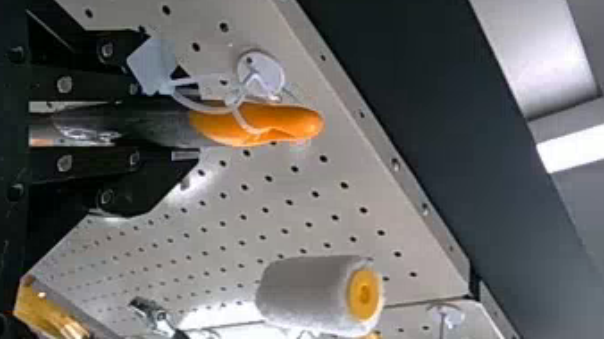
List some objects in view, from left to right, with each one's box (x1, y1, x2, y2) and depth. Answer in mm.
- white paint roller: [256, 255, 384, 337], 204 mm
- yellow plastic object: [347, 269, 381, 321], 214 mm
- metal pegboard hook: [427, 303, 465, 339], 367 mm

